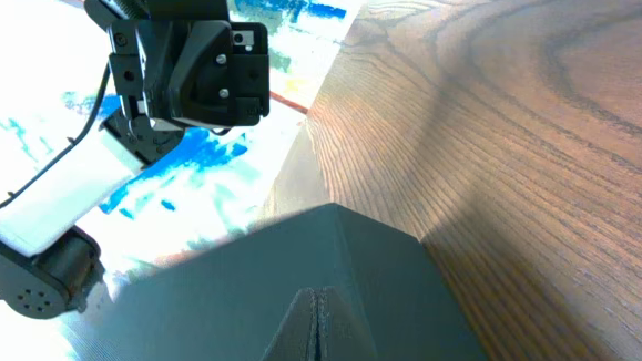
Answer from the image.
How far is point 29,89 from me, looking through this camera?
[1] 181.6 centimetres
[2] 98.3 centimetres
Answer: 2
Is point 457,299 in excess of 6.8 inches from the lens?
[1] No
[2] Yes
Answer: 2
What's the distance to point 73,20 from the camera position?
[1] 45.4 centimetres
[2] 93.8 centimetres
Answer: 2
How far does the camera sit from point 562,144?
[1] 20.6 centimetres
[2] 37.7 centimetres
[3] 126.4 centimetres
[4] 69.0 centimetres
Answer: 1
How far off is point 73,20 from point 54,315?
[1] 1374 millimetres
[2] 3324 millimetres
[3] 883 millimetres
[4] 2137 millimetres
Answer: 3
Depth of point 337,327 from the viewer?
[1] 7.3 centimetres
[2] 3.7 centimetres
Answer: 1
